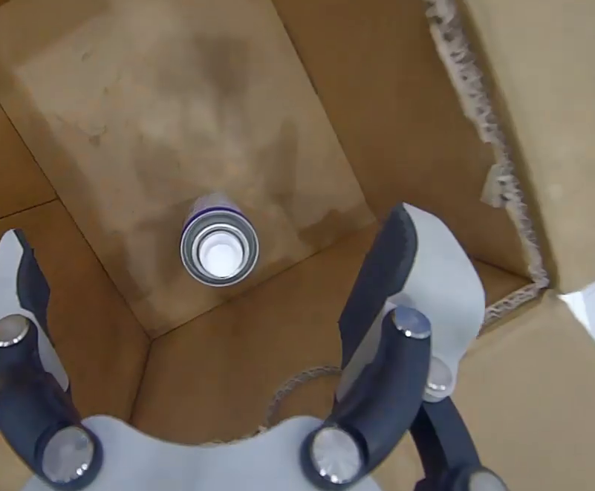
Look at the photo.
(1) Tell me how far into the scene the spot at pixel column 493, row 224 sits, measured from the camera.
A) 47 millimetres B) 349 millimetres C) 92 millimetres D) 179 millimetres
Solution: D
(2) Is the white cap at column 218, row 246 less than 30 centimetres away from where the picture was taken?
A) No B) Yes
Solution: B
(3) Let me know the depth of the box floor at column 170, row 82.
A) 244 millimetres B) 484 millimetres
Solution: A
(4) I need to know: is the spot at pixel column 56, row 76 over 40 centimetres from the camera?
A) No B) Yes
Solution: A
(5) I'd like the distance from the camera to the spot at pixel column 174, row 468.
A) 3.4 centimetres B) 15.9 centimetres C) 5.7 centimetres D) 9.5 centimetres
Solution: C
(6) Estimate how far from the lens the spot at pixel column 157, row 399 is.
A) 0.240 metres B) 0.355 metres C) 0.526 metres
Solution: A
